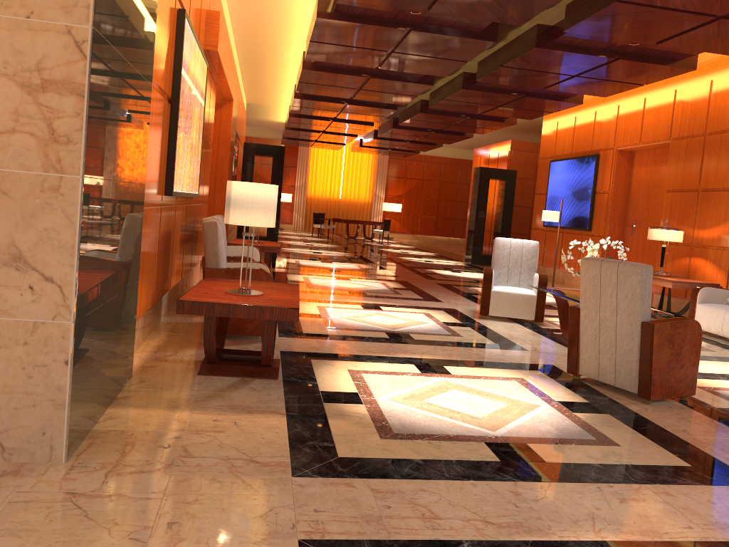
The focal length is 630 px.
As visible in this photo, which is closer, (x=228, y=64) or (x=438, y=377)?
(x=438, y=377)

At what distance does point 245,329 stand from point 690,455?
329cm

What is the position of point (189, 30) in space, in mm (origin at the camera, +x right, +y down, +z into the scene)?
(-1449, -1799, 5210)

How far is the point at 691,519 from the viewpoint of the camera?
8.64 ft

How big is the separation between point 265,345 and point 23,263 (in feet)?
5.65

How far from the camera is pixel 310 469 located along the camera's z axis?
9.15 ft

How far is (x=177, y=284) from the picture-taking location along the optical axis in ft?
21.6

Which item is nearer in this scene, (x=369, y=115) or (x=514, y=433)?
(x=514, y=433)

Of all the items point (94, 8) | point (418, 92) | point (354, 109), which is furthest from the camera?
point (354, 109)

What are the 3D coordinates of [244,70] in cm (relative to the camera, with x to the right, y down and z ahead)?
(-284, -421, 1493)

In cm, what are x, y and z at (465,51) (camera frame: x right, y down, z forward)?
(130, -251, 806)

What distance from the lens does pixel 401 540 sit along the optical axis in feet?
7.41

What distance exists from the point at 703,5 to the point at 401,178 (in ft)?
71.5

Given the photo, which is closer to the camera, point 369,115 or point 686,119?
point 686,119

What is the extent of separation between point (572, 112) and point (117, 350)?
11753mm

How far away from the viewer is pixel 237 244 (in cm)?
868

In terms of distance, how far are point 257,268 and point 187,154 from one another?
136 centimetres

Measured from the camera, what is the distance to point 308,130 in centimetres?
1867

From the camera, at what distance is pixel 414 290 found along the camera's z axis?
31.7 feet

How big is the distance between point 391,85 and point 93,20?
851cm

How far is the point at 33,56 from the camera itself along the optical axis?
8.19 feet

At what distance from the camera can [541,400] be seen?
4.21 m

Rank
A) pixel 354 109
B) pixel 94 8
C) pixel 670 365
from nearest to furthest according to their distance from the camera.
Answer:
pixel 94 8 < pixel 670 365 < pixel 354 109
